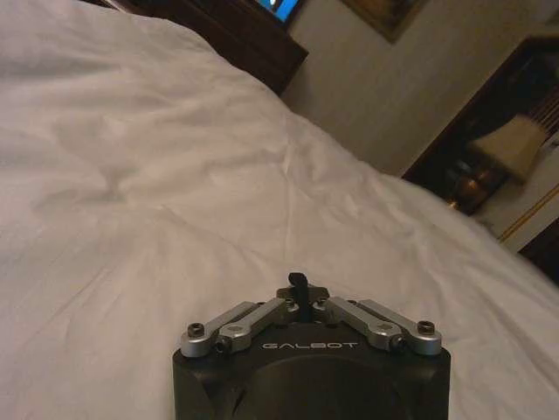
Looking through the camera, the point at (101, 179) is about 27 cm away.
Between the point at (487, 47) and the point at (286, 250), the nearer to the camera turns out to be the point at (286, 250).
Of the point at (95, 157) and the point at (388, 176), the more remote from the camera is the point at (388, 176).
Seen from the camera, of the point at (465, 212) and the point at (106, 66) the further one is the point at (465, 212).
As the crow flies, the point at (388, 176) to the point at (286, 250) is 126 cm.
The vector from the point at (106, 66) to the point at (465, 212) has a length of 242 cm.
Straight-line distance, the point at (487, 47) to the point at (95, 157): 376 cm.
